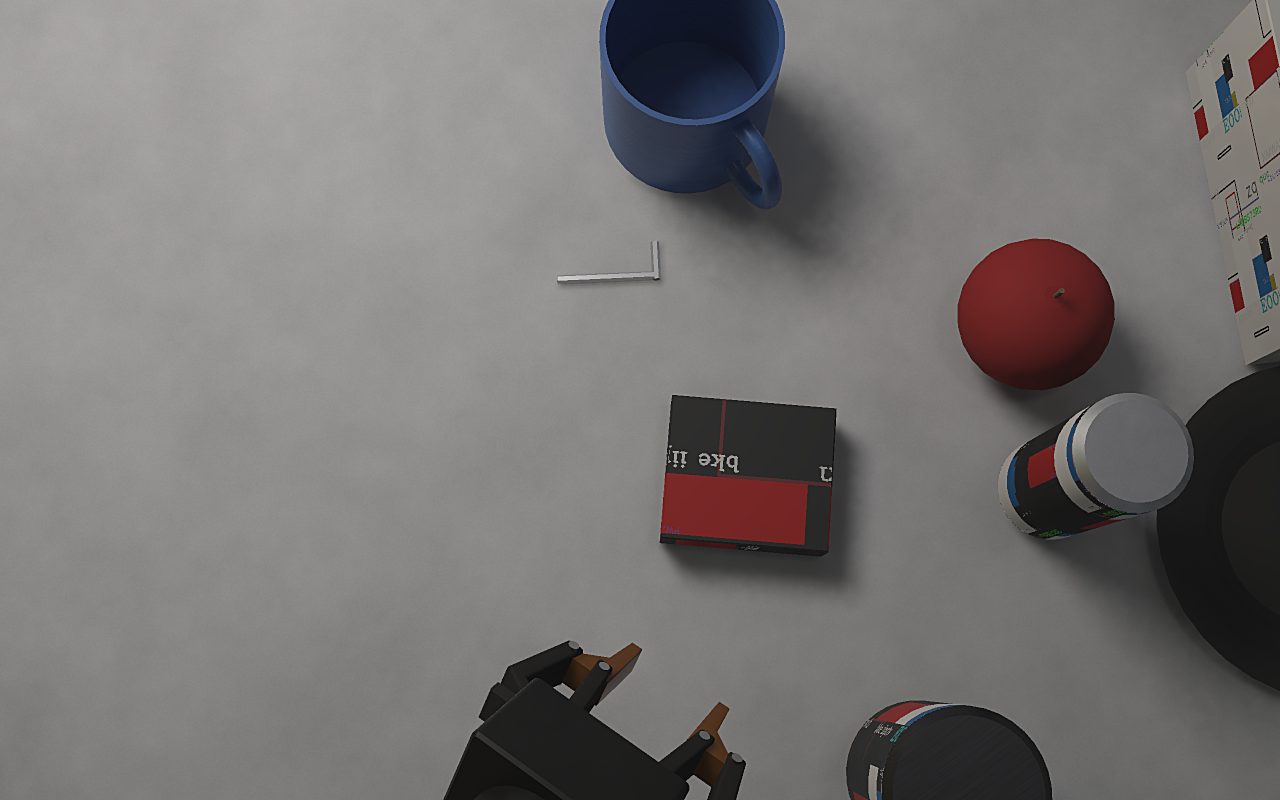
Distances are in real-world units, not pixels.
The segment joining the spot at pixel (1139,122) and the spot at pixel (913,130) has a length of 0.126 metres.
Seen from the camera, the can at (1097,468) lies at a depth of 0.596 metres.
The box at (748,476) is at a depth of 0.701 metres.
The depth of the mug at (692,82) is 0.768 metres.
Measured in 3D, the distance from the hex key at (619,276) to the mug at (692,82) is 0.119 metres.
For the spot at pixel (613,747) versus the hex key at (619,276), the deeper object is the hex key at (619,276).
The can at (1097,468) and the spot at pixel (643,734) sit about 0.265 metres from each other.
